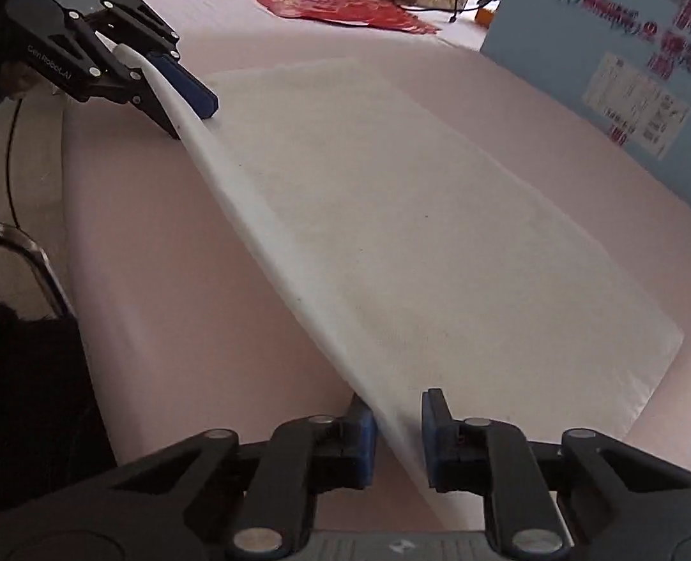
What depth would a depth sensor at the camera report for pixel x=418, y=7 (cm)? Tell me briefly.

I'd estimate 75.6cm.

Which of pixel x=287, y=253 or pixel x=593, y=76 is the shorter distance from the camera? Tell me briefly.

Pretty sure it's pixel x=287, y=253.

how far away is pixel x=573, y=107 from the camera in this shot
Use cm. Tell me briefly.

Approximately 51.7cm.

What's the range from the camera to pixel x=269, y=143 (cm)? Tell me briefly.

Depth: 29.6cm.

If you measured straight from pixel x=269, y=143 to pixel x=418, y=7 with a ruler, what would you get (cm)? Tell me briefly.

That's roughly 63.7cm.

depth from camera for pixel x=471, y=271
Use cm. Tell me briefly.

It's roughly 24.9cm from the lens.

